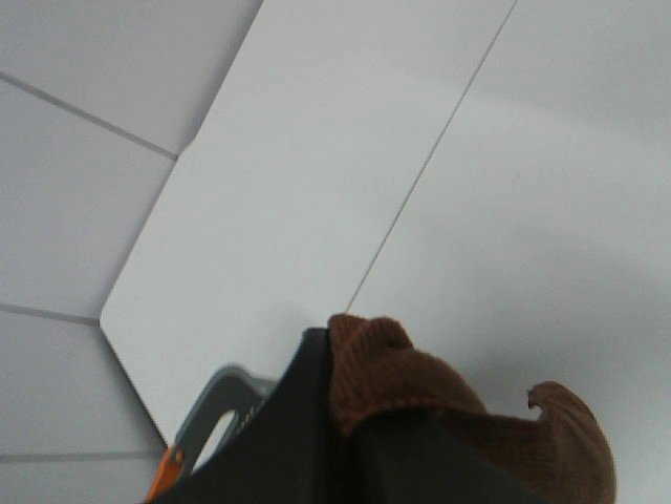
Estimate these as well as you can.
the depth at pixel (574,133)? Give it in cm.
58.4 cm

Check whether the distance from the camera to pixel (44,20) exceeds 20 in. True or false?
true

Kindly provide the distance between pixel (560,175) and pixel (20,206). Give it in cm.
92.2 cm

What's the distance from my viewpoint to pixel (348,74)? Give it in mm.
857 mm

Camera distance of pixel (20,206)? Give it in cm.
97.1 cm

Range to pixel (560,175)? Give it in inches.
22.8 in

